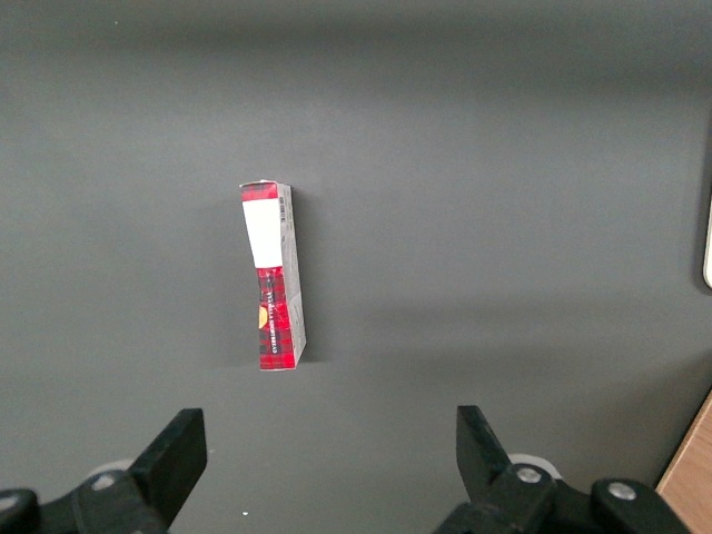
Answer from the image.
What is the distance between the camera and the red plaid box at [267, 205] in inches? 18.0 inches.
